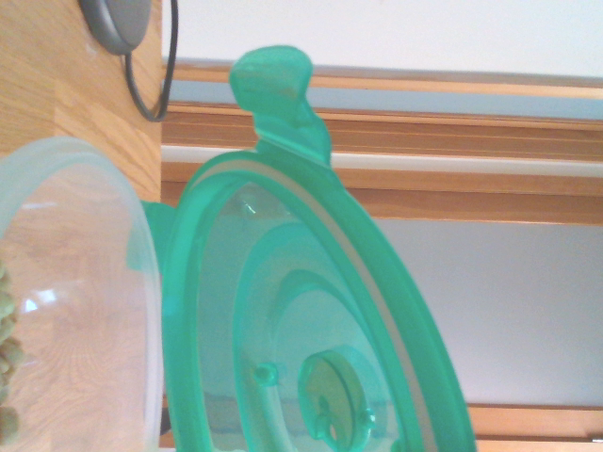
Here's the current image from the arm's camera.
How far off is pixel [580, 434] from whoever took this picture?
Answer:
Approx. 169 cm.
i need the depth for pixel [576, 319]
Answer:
Approx. 176 cm.
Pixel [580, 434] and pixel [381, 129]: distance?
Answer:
Approx. 107 cm.
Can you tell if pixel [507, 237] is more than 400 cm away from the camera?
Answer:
Nope.
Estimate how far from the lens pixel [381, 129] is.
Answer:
Approx. 172 cm.
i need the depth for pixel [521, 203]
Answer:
Approx. 181 cm.
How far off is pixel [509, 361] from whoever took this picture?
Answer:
Approx. 174 cm.
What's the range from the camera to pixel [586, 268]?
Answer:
Approx. 178 cm.
